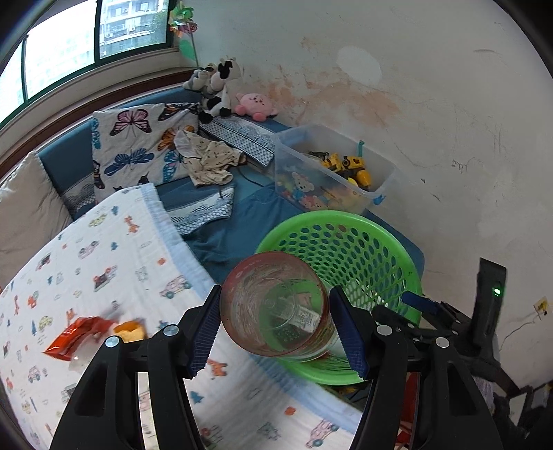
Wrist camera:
- In this image, which is closer: pixel (164,215) or pixel (405,235)? Tell me briefly.
- Going with pixel (164,215).
- Could you work out the distance between pixel (164,215) and pixel (423,183)? Measure in metres. Answer in a sentence.
- It comes to 0.87 m.
- Looking from the camera, how much further away is pixel (423,183) than pixel (295,407)? Measure in metres. Tell me briefly.
- Close to 0.48 m.
- Can you tell how far pixel (301,80) is from the camera? Measure in metres. Answer in a sentence.
- I'd estimate 0.78 m.
- Please report the distance between the lens and pixel (93,260). Measure in metres. Tell me briefly.
- 0.28 m or so.
- Taking depth into account, what's the distance between pixel (295,407) and pixel (405,235)? Measure in metres. Answer in a sentence.
- I'd say 0.89 m.
- depth of pixel (167,337)
Measure in metres. Answer in a sentence.
- That's 0.07 m.
- Next, the distance between pixel (301,80) and pixel (167,337). Measure in metres. Tell me briefly.
- Estimated: 1.05 m.
